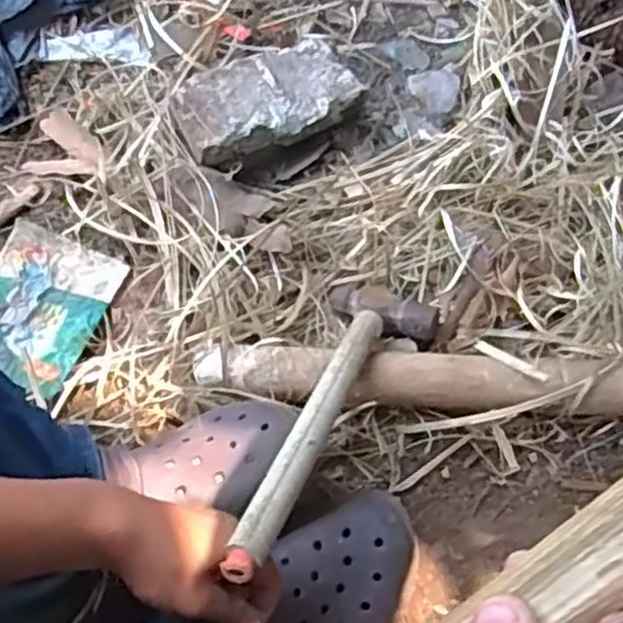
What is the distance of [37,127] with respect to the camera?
71.7 centimetres

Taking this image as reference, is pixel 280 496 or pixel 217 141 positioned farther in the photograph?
pixel 217 141

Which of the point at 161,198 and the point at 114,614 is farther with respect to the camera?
the point at 161,198

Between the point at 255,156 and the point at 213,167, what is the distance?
52 mm

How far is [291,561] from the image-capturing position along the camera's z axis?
1.890ft

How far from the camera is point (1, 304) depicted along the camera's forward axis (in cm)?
67.8

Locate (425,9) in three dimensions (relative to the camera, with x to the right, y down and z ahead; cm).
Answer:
(12.2, -32.1, 77.3)

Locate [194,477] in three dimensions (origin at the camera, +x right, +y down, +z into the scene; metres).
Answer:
(-0.086, 0.121, 0.568)

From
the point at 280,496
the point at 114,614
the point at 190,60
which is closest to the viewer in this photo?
the point at 280,496

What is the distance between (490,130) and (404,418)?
27.2cm

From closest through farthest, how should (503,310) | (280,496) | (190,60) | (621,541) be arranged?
(621,541)
(280,496)
(503,310)
(190,60)

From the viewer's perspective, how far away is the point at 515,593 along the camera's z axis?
187mm

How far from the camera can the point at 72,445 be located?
55.4cm

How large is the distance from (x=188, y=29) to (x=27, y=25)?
0.527 feet

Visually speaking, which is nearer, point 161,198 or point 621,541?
point 621,541

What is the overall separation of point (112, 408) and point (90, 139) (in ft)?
0.840

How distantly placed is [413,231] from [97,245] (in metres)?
0.296

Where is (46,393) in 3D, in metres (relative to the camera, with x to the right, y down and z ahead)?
(-0.223, 0.068, 0.647)

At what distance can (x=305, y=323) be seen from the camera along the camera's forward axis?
686 mm

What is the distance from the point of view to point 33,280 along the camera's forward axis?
68.8cm

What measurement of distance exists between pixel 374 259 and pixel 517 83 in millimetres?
210

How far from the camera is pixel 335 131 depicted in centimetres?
73.2

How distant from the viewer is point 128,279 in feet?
2.251
